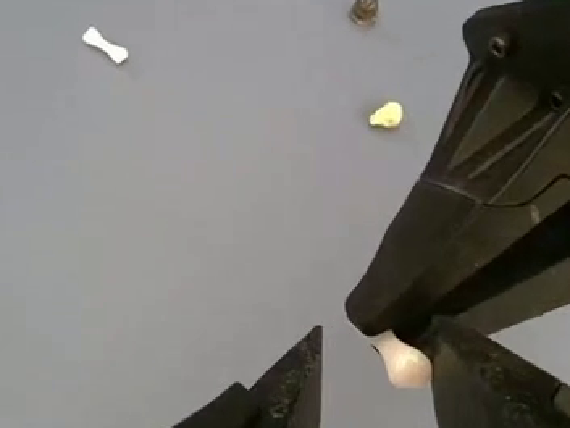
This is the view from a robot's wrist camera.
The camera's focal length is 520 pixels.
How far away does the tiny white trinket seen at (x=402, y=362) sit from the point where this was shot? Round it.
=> 4 inches
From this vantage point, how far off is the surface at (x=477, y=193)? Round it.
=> 4 inches
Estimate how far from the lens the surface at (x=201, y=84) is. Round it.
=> 13 inches
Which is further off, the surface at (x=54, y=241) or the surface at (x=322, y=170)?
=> The surface at (x=322, y=170)
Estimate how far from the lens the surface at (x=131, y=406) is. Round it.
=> 9 inches
